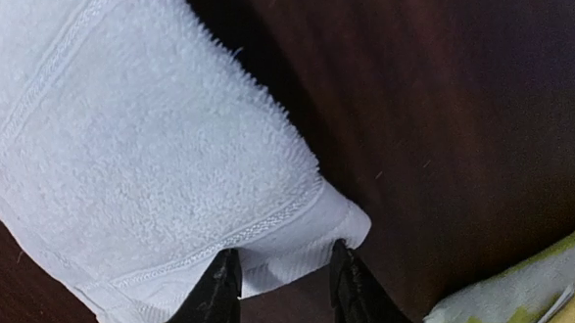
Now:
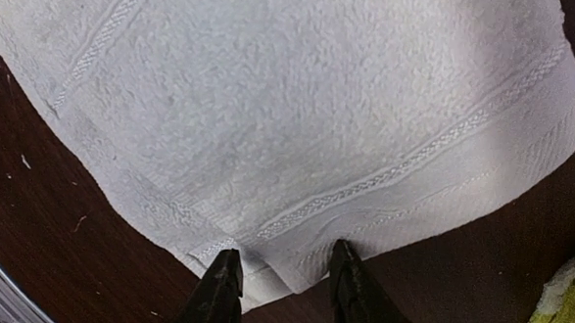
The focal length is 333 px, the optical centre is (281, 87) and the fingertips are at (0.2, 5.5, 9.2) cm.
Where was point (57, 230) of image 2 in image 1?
[3, 261]
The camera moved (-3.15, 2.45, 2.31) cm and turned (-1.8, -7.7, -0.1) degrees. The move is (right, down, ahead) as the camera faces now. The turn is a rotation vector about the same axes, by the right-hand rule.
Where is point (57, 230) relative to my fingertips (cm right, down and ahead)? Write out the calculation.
Match in image 1: (3, 261)
Lens distortion: too large to triangulate
Depth: about 11.3 cm
Right of the camera: about -9.8 cm
Down from the camera: about 6.3 cm
From the fingertips = (right, down, depth) - fingertips = (-9.8, 6.3, 11.3) - (0.2, 5.5, 9.2) = (-10.0, 0.8, 2.1) cm
Would closing now pinch that exact spot? no
